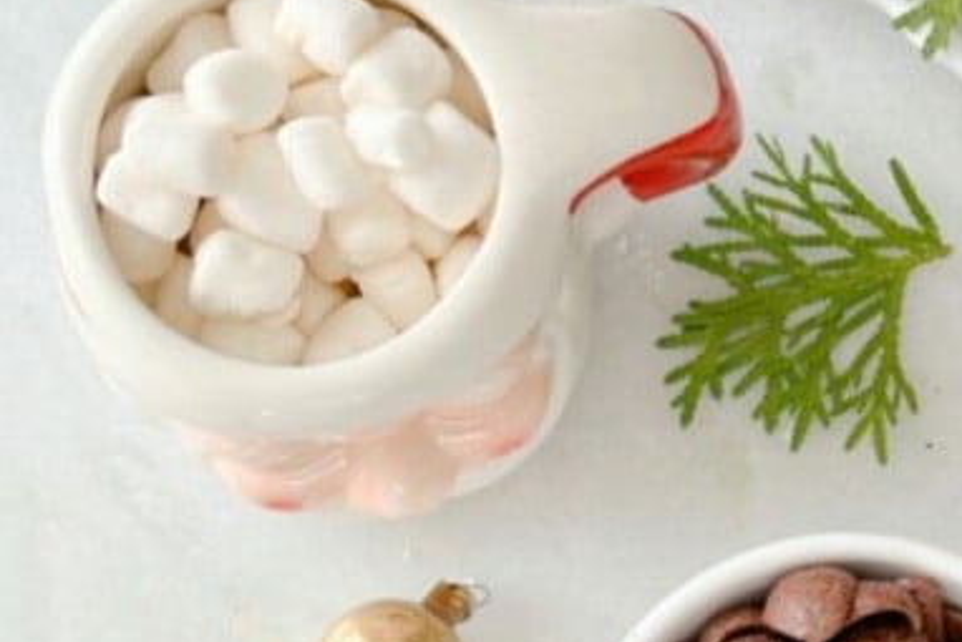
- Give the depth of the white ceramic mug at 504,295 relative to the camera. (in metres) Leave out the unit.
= 0.606
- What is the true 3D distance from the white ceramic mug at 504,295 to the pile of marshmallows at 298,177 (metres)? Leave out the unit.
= 0.035
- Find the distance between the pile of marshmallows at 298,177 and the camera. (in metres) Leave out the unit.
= 0.599
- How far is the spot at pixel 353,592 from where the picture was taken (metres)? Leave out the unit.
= 0.687
